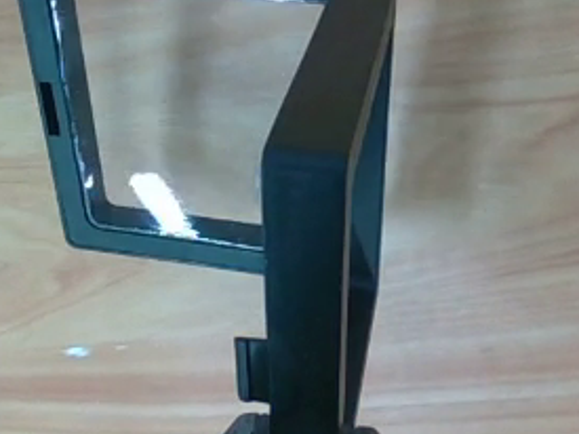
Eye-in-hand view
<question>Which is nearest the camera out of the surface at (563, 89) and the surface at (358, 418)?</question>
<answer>surface at (563, 89)</answer>
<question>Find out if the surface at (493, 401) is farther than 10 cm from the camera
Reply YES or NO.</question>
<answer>YES</answer>
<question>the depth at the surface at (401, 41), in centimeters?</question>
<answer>20.8</answer>
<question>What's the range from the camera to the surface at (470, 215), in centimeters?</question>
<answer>21.2</answer>
